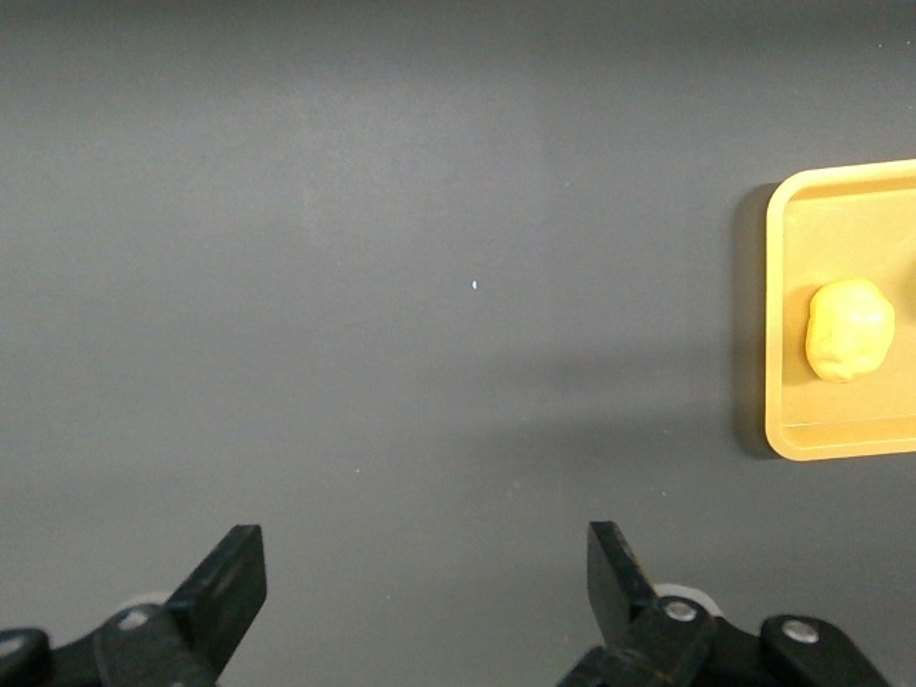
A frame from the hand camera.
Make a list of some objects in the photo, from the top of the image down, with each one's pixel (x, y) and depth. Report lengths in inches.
yellow plastic tray: [826, 225], 19.8 in
yellow lemon: [850, 332], 18.7 in

